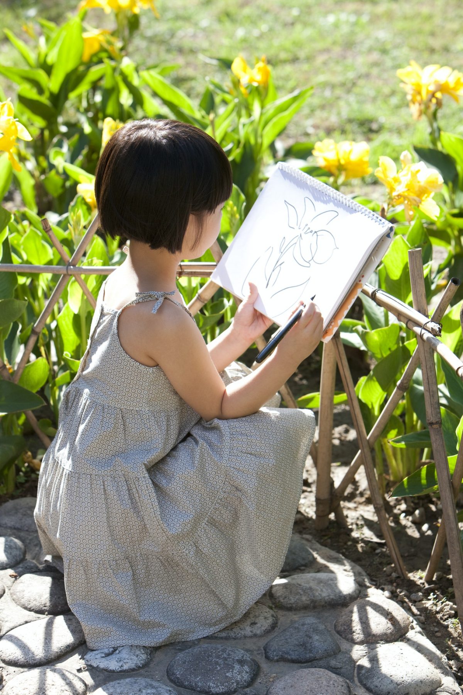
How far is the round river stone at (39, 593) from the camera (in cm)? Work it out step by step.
Opposite edges: (10, 593), (65, 593)
Real size ≈ 8.6 cm
Size in the image = 65 − 10 = 55 px
Focal length ≈ 1800 px
Distance = focal length × real size / size in the image = 1800 × 8.6 / 55 = 281.5 cm
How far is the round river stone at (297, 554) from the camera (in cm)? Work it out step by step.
Opposite edges: (295, 535), (295, 570)
Real size ≈ 5.7 cm
Size in the image = 570 − 535 = 35 px
Distance = focal length × real size / size in the image = 1800 × 5.7 / 35 = 293.1 cm
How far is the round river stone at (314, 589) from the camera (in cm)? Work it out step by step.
Opposite edges: (269, 594), (359, 586)
Real size ≈ 13.9 cm
Size in the image = √((359 − 269)² + (594 − 586)²) = 90 px
Distance = focal length × real size / size in the image = 1800 × 13.9 / 90 = 278.0 cm
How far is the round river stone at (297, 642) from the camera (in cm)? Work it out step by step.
Opposite edges: (264, 655), (331, 633)
Real size ≈ 10.4 cm
Size in the image = √((331 − 264)² + (655 − 633)²) = 71 px
Distance = focal length × real size / size in the image = 1800 × 10.4 / 71 = 263.7 cm
